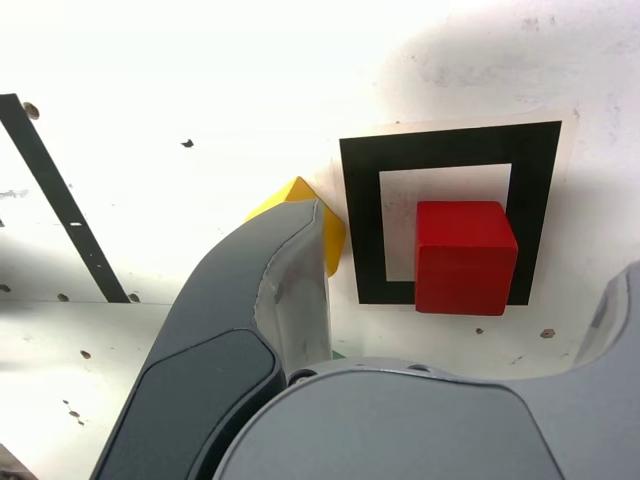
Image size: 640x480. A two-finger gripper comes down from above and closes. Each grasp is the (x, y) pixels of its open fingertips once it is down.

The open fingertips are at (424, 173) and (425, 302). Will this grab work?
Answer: Yes

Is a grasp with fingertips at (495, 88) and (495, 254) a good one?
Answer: No

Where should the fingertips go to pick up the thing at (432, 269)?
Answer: [[391, 244], [522, 245]]

